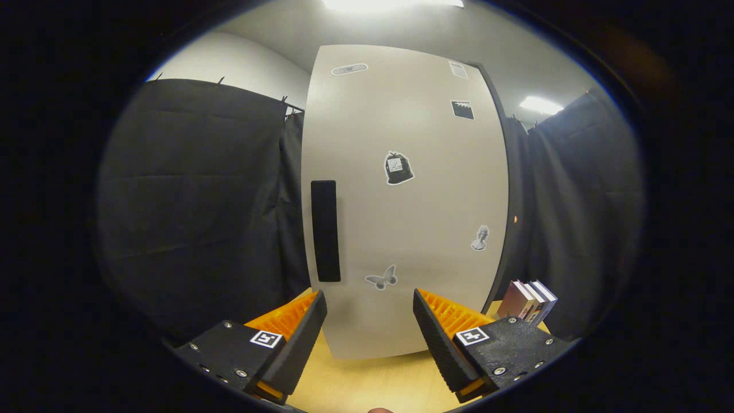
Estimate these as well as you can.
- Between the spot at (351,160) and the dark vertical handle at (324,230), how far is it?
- 3.8 inches
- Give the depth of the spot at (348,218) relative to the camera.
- 8.3 inches
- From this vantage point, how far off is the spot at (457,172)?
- 8.0 inches
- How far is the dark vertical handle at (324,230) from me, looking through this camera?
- 8.1 inches
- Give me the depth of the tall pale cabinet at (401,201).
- 8.2 inches
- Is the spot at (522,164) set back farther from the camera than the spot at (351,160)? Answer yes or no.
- yes
